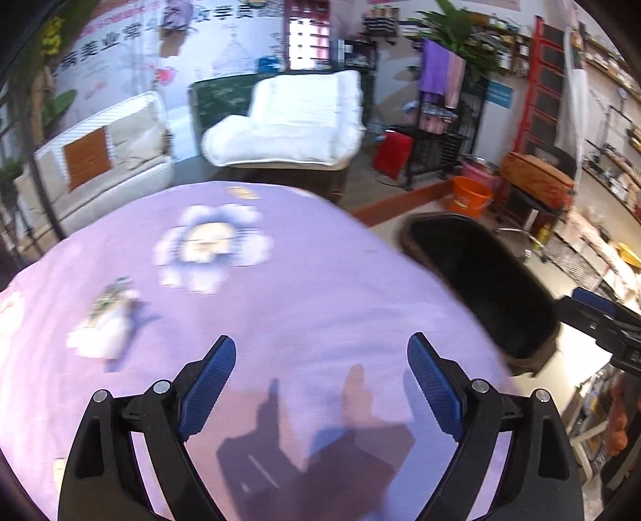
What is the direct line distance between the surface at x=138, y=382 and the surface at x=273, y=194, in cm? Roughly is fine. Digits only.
29

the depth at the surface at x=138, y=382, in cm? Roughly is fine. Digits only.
15

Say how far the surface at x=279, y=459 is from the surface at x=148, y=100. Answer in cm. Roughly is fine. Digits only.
184

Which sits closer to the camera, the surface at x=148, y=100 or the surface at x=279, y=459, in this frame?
surface at x=279, y=459

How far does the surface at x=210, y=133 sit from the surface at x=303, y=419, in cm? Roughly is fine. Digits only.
126

